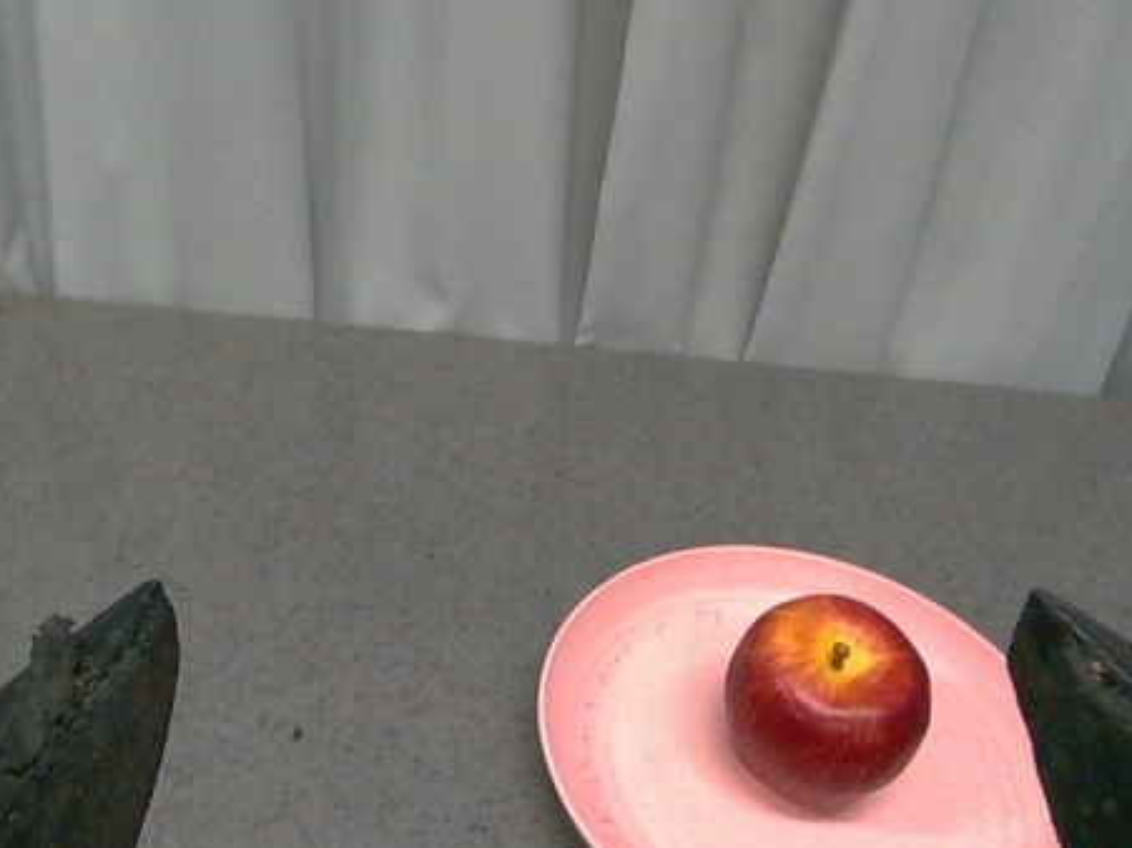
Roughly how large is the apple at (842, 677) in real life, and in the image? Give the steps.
Actual span ~ 8.3 cm
Opposite edges: (760, 780), (889, 620)
Apparent span = sqrt((889 - 760)**2 + (780 - 620)**2) = 206 px
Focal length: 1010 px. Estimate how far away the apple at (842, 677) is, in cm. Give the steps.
Distance = focal length * actual span / apparent span = 1010 * 8.3 / 206 = 40.7 cm
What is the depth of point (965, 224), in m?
0.69
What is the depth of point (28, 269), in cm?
78.9
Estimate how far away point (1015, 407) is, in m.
0.73
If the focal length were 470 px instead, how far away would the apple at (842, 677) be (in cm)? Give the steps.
Distance = focal length * actual span / apparent span = 470 * 8.3 / 206 = 18.9 cm
